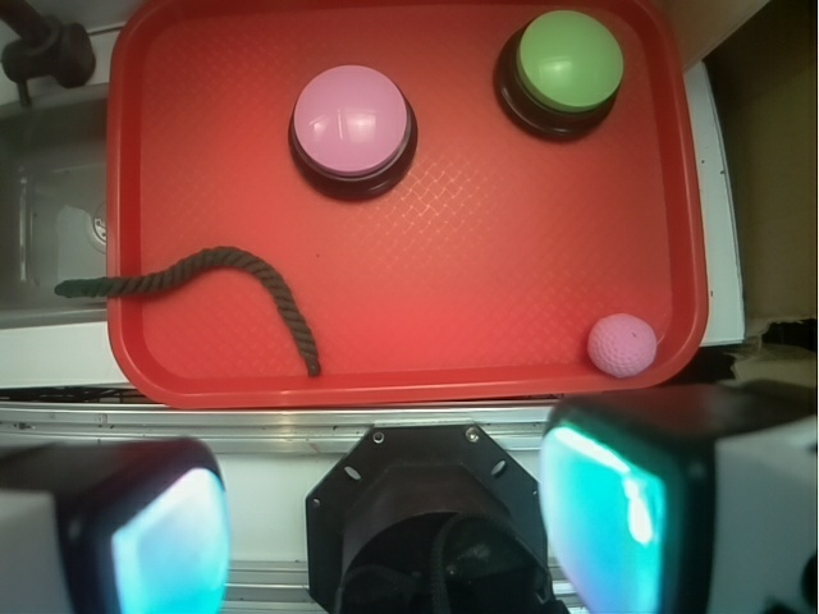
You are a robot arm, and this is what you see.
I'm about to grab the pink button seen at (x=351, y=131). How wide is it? 72 millimetres.
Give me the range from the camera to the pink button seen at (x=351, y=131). 255 millimetres.
